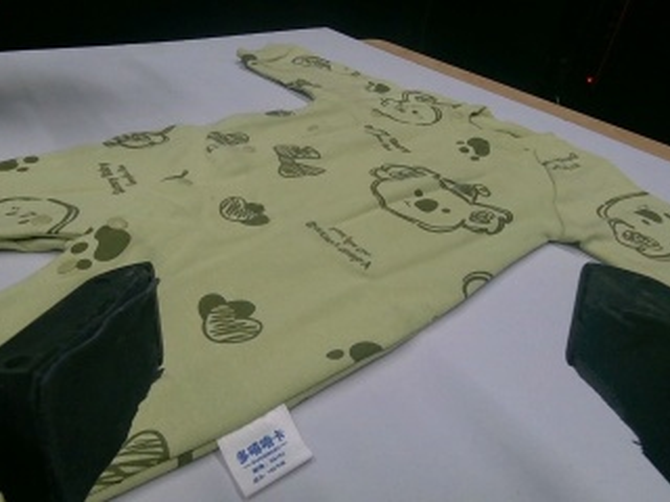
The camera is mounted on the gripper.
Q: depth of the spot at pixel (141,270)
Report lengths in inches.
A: 3.3in
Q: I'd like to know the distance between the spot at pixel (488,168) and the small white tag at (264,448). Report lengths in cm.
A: 25.5cm
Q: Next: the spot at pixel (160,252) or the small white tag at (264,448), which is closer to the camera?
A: the small white tag at (264,448)
